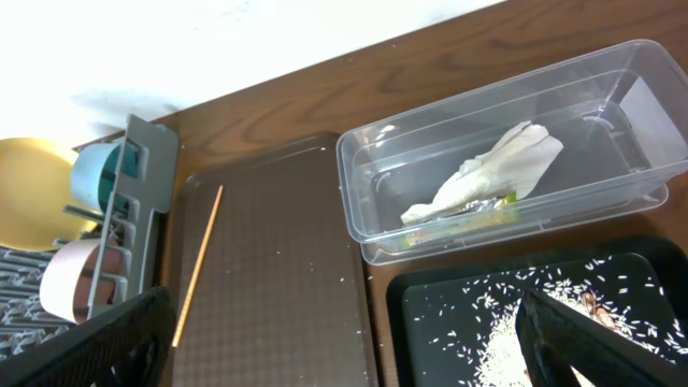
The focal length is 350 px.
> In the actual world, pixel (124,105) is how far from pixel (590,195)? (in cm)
73.6 centimeters.
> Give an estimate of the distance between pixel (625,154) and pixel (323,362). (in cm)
40.9 centimeters.
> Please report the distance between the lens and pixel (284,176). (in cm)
52.5 centimeters.
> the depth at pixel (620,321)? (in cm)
32.4 centimeters.
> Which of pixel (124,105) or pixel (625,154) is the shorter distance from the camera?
Pixel (625,154).
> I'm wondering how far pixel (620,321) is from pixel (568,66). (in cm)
25.0 centimeters.
